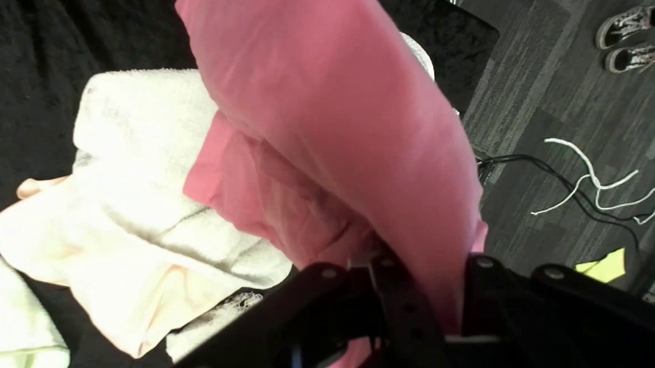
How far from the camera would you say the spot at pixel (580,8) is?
About 1570 millimetres.
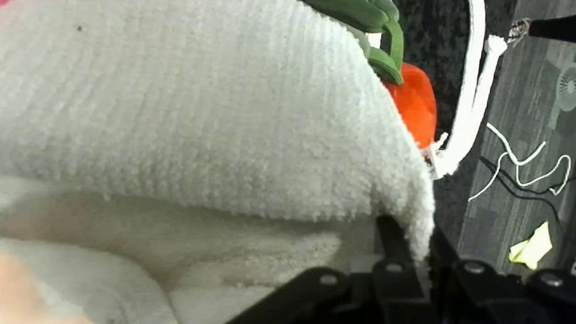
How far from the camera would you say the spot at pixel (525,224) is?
About 2206 millimetres.
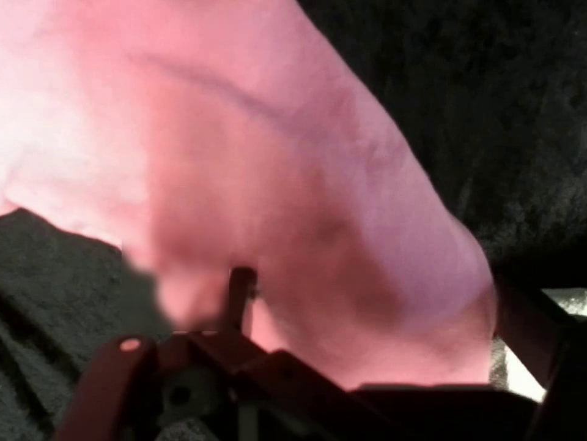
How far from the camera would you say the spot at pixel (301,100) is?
About 146 millimetres.
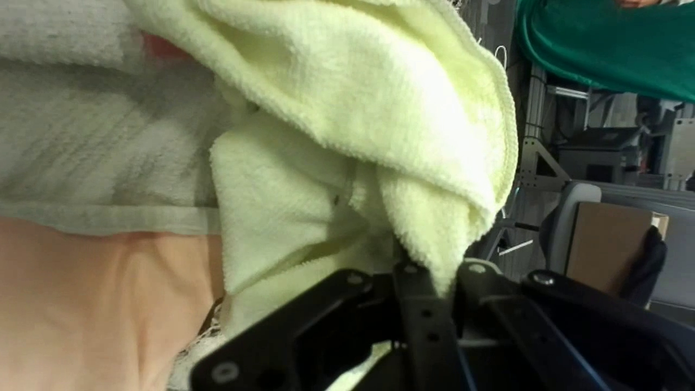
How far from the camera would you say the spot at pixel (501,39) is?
About 2303 millimetres.
